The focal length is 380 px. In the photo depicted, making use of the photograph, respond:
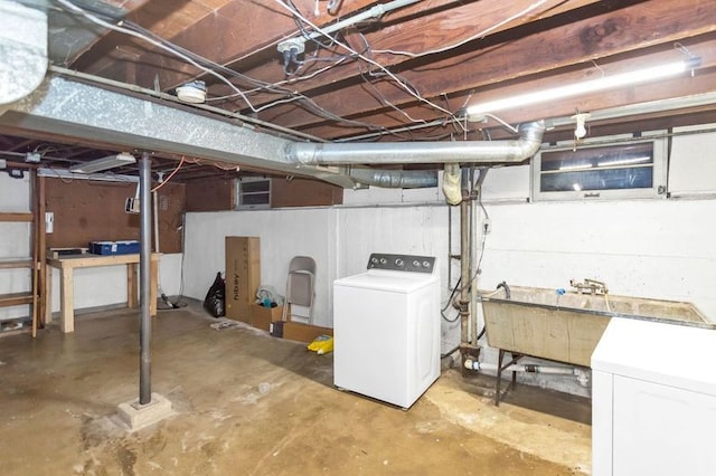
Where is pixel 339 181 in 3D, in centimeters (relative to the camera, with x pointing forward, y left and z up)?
(363, 18, 54)

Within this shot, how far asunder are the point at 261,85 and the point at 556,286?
2.75 m

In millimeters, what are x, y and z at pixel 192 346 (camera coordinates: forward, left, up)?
(4285, 1852, -1224)

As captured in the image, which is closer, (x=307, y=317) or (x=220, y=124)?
(x=220, y=124)

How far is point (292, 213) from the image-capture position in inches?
199

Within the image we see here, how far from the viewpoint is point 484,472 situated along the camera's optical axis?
7.24 ft

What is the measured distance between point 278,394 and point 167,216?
4.50 meters

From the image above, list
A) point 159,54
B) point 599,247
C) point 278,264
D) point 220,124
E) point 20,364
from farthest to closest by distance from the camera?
point 278,264
point 20,364
point 599,247
point 220,124
point 159,54

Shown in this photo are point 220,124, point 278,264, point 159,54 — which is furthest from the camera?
point 278,264

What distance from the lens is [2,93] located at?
115 cm

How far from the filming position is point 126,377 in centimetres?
348

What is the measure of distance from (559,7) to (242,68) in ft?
4.53

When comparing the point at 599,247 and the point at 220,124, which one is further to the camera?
the point at 599,247

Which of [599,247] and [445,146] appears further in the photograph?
[599,247]

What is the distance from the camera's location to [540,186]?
329 centimetres

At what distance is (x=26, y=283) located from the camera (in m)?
5.16

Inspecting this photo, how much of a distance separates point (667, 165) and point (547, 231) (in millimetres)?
912

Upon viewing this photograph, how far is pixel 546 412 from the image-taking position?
2.86 metres

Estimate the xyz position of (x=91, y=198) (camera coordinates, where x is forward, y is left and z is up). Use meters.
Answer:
(5.61, 3.92, 0.58)

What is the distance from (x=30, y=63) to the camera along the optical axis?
119 centimetres

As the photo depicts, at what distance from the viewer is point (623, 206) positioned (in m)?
2.88

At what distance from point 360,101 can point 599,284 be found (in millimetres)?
2286

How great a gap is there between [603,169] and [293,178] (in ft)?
11.1
